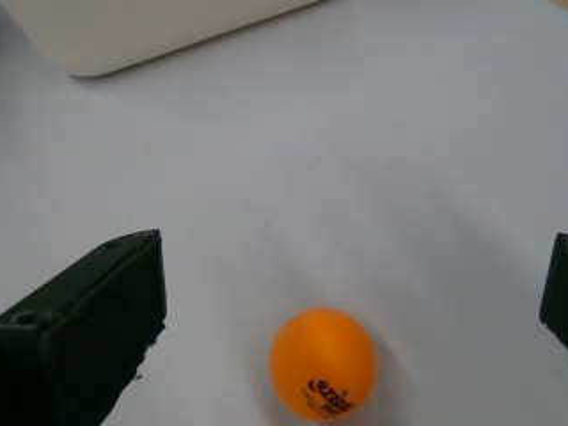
Question: Which one is less deep in the scene, the spot at column 181, row 304 or the spot at column 252, row 135?
Answer: the spot at column 181, row 304

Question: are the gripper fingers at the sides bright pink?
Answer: no, the gripper fingers are dark, close to black.

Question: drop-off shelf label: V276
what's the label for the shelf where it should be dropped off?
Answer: the drop-off shelf label is V276.

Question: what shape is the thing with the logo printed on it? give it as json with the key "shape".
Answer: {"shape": "sphere"}

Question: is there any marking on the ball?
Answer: yes, it has a dark printed logo with some writing on it.

Question: What's the distance from my viewpoint to the ball at pixel column 322, row 364?
Answer: 4.9 in

